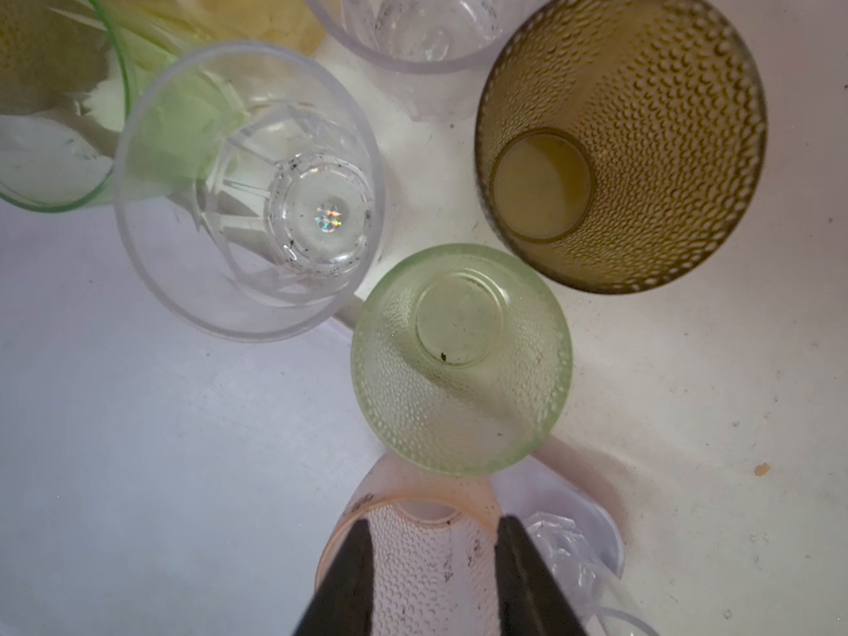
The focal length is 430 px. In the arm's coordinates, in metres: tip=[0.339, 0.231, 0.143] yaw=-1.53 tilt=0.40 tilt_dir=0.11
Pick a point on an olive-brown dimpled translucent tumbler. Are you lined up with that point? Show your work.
Olive-brown dimpled translucent tumbler: at (592, 196)
Going straight down, the gripper lands at: (440, 435)
Gap right in the image ≈ 0.071 m
Gap up in the image ≈ 0.089 m
Image right, in the arm's axes = (cos(yaw), sin(yaw)) = (cos(-1.53), sin(-1.53)) = (0.041, -0.999)
Image up, in the arm's axes = (-sin(yaw), cos(yaw)) = (0.999, 0.041)
Move = gap right * image right + gap up * image up = 0.071 * (0.041, -0.999) + 0.089 * (0.999, 0.041) = (0.092, -0.067) m
Goal = tip + move = (0.339, 0.231) + (0.092, -0.067) = (0.431, 0.164) m
Length of the move = sqrt(0.092^2 + (-0.067)^2) = 0.114 m
Lined up (within 0.02 m)? 0.114 >= 0.02, so no
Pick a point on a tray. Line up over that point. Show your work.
Tray: at (99, 472)
Going straight down, the gripper lands at: (440, 435)
Gap right in the image ≈ -0.191 m
Gap up in the image ≈ -0.052 m
Image right, in the arm's axes = (cos(yaw), sin(yaw)) = (cos(-1.53), sin(-1.53)) = (0.041, -0.999)
Image up, in the arm's axes = (-sin(yaw), cos(yaw)) = (0.999, 0.041)
Move = gap right * image right + gap up * image up = -0.191 * (0.041, -0.999) + (-0.052) * (0.999, 0.041) = (-0.060, 0.189) m
Goal = tip + move = (0.339, 0.231) + (-0.060, 0.189) = (0.279, 0.420) m
Length of the move = sqrt((-0.060)^2 + 0.189^2) = 0.198 m
Lined up already (within 0.02 m)? 0.198 >= 0.02, so no
